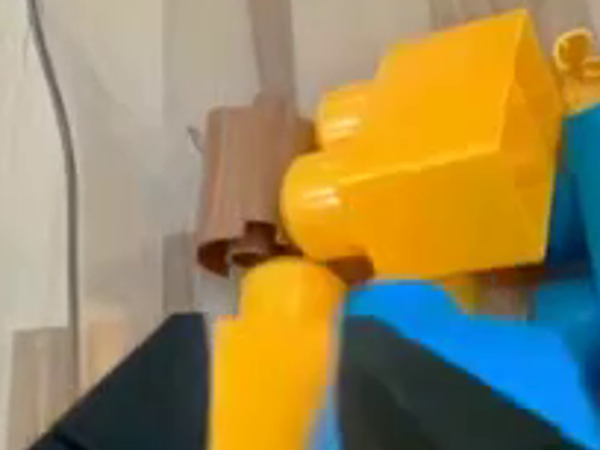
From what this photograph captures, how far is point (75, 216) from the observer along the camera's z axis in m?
0.291

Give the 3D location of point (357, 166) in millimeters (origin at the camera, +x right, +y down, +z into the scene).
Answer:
(12, -13, 216)

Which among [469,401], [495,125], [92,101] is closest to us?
[469,401]

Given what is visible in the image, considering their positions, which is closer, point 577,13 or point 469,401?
point 469,401

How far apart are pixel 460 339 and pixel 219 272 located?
110 millimetres

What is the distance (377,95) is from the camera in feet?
0.756

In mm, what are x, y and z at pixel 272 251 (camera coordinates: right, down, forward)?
(-8, 7, 248)

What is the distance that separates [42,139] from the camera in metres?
0.304

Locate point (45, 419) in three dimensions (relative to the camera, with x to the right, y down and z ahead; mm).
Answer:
(-72, 55, 263)

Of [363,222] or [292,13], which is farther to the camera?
[292,13]

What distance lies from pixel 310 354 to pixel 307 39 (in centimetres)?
12.3

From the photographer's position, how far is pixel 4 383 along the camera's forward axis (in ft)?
0.883

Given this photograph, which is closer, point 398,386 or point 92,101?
point 398,386

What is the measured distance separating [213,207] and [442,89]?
0.065 metres

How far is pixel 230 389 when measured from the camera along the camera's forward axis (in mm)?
226

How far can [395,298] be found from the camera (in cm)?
16.1

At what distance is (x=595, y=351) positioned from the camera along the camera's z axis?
0.729 feet

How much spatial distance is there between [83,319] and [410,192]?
0.113 meters

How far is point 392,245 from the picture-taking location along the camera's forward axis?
220 mm

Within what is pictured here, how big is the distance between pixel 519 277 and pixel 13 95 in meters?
0.175

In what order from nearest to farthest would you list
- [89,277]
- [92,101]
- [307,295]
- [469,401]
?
[469,401] → [307,295] → [89,277] → [92,101]

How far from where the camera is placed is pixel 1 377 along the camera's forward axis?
0.270 m

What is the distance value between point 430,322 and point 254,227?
9.5 centimetres
